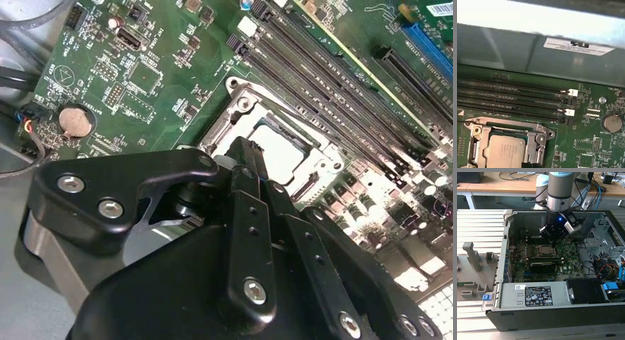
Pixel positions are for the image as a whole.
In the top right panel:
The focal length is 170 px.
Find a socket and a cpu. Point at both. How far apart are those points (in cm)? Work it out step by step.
Socket: at (476, 148), depth ≈ 19.0 cm
Cpu: at (504, 155), depth ≈ 18.9 cm
Difference across the image ≈ 3.3 cm
Depth difference = 19.0 − 18.9 = 0.1 cm
Straight-line distance = √(difference across the image² + depth difference²) = √(3.3² + 0.1²) = 3.3 cm
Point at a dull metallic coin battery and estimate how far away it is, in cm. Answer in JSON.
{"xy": [611, 123], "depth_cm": 19.1}
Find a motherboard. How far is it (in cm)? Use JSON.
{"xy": [585, 145], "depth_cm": 19.8}
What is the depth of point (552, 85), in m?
0.192
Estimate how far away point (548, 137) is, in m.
0.195
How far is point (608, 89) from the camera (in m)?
0.194
